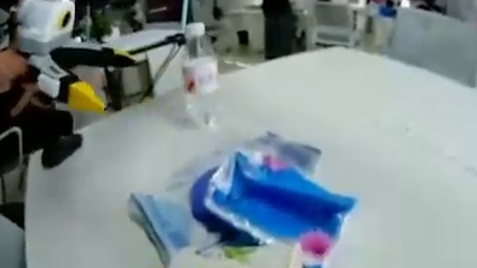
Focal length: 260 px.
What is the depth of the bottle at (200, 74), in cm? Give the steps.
Actual span ≈ 5.5 cm
Edge pixels: (183, 74), (217, 74)
Span in the image = 217 − 183 = 34 px
Distance from the camera = focal length × actual span / span in the image = 260 × 5.5 / 34 = 42.1 cm
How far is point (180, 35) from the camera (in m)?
0.547
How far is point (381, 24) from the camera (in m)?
4.050
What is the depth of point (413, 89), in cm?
56.3
